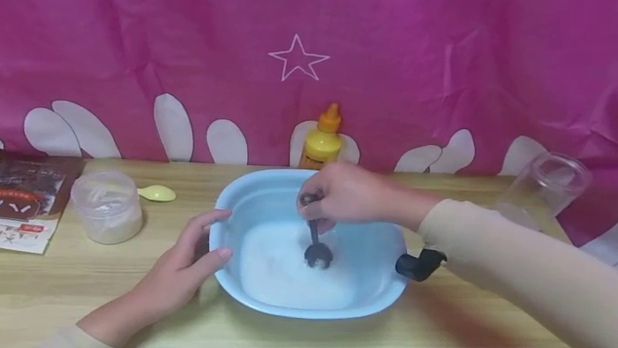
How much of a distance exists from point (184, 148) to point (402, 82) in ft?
1.198

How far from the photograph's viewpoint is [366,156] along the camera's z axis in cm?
73.7

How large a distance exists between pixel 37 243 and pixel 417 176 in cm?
63.2

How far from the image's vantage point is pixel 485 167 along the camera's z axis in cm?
76.9

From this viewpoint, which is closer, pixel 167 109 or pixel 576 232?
pixel 167 109

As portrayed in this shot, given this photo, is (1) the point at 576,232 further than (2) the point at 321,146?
Yes

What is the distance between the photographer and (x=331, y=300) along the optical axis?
1.770ft

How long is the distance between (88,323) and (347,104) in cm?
45.4

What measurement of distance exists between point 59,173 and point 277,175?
1.133ft

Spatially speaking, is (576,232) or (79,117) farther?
(576,232)

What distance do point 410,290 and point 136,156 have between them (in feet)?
1.632

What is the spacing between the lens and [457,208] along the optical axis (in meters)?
0.408

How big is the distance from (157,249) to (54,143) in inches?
9.83

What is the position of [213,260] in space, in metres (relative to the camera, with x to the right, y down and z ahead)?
(-0.109, 0.109, 0.454)

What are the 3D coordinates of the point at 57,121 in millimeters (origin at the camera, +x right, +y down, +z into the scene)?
(-372, -87, 584)

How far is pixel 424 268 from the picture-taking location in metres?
0.455

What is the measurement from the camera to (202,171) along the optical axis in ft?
2.293

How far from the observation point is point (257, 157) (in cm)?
71.2

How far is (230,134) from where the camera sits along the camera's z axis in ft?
2.177

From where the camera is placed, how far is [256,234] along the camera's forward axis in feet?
1.978

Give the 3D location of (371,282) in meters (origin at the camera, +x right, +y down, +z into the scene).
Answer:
(0.082, 0.158, 0.541)
